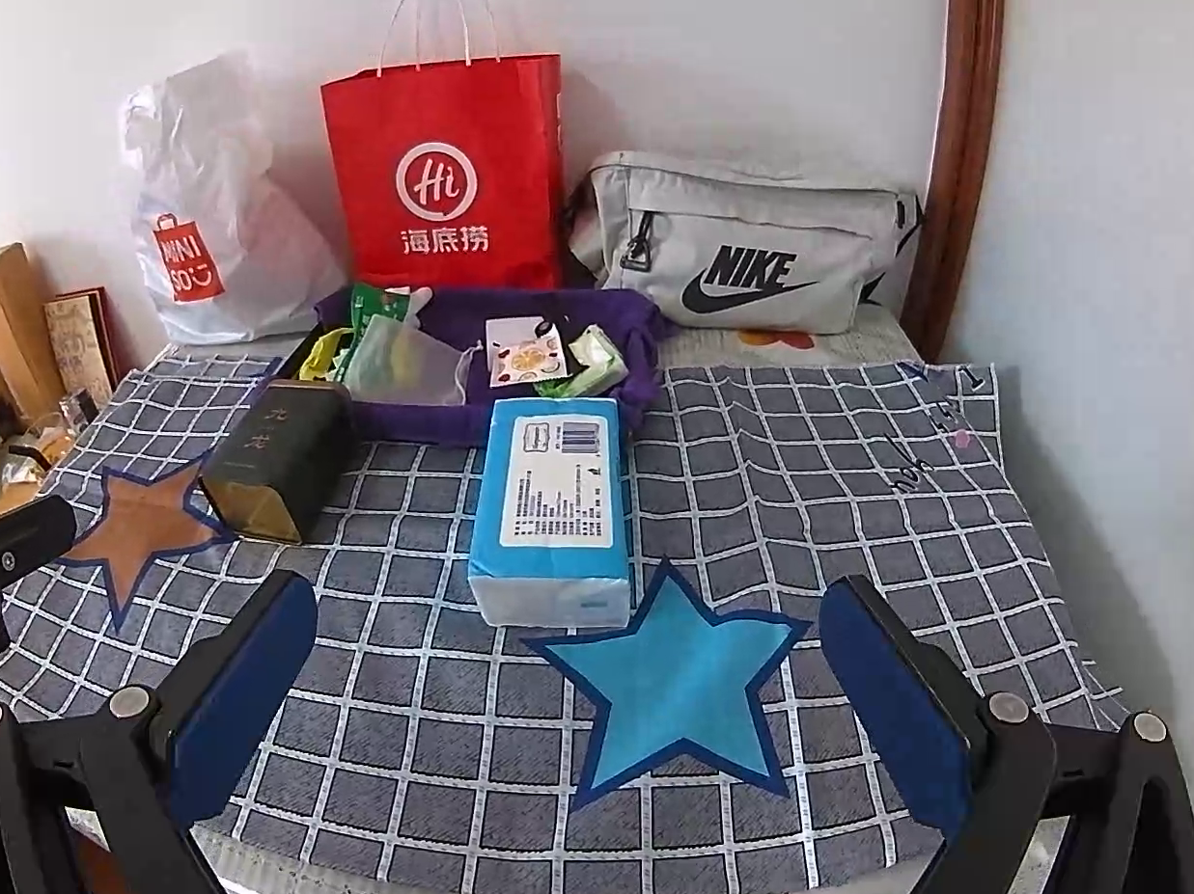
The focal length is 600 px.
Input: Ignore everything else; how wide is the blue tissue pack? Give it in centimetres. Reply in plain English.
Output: Around 9 cm across.
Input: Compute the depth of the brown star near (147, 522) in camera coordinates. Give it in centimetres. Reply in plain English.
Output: That's 40 cm.
